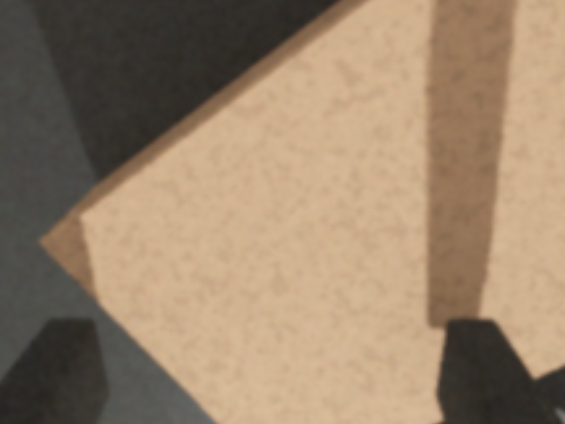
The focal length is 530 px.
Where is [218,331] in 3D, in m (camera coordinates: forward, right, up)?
(0.112, -0.014, -0.026)

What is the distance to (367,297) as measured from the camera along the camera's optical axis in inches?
4.23

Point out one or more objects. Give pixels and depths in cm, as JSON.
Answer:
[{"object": "box", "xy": [461, 158], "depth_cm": 9.6}]

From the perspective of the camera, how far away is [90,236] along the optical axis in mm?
105

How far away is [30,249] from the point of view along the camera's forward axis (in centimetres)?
14.6

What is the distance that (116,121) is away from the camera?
0.430ft

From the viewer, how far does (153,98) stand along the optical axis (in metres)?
0.128

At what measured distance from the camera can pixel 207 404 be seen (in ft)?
0.395

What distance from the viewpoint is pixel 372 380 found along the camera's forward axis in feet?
0.379

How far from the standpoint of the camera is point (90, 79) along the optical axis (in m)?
0.127
